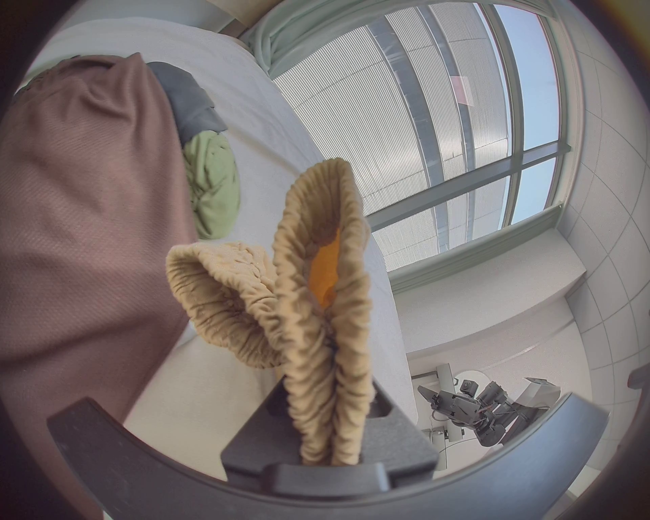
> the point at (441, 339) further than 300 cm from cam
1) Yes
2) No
2) No
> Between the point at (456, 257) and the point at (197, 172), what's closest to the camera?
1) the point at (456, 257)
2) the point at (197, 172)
2) the point at (197, 172)
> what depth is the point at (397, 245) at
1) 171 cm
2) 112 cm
1) 171 cm
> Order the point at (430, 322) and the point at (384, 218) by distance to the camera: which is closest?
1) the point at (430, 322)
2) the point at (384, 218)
2) the point at (384, 218)
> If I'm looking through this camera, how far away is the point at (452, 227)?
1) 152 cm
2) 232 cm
1) 152 cm
